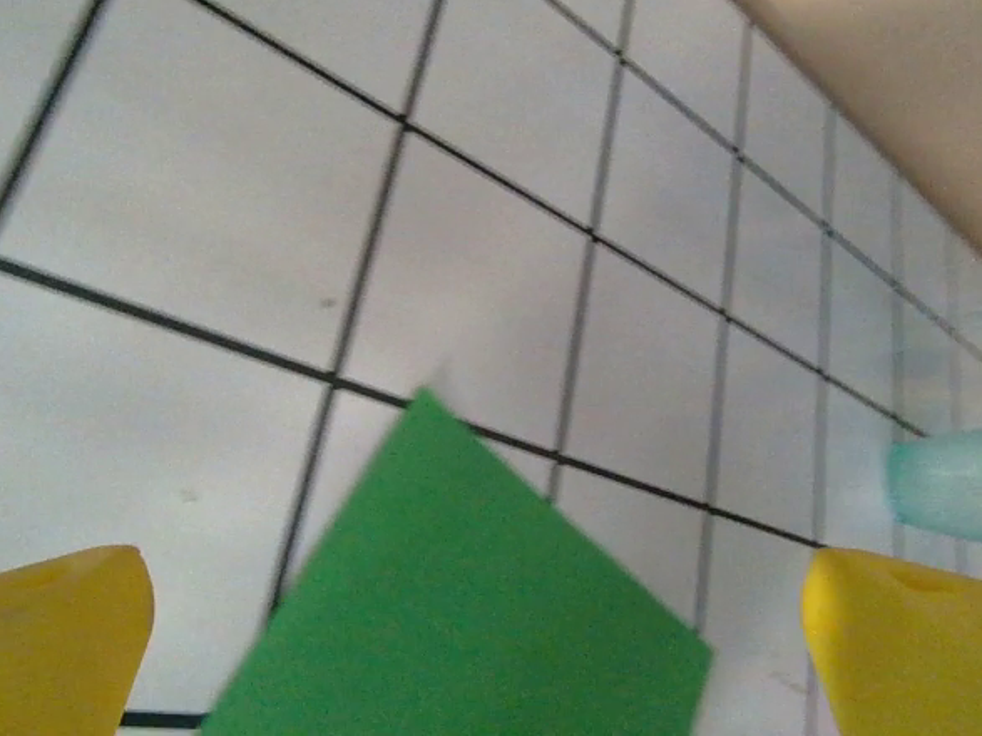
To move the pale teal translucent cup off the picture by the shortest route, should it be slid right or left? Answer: Right
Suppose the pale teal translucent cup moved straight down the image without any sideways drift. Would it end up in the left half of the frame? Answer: No
